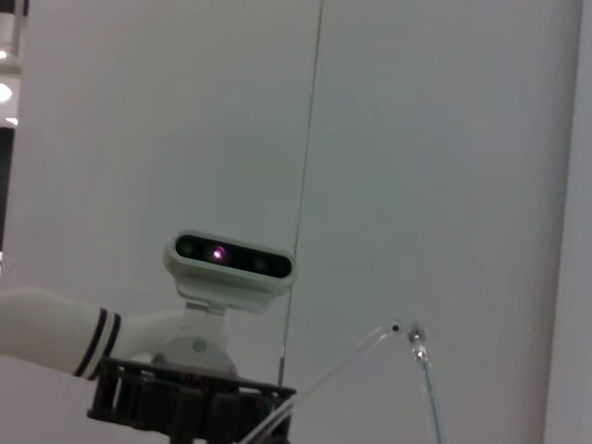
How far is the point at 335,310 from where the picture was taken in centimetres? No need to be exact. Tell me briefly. The depth of the point at 335,310 is 86 cm.
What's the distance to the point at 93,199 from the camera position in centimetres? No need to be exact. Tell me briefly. The point at 93,199 has a depth from the camera of 81 cm.
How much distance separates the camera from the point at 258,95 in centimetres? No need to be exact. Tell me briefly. Measured from the camera, the point at 258,95 is 84 cm away.
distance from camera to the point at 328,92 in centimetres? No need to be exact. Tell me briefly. From where the picture was taken, the point at 328,92 is about 85 cm away.
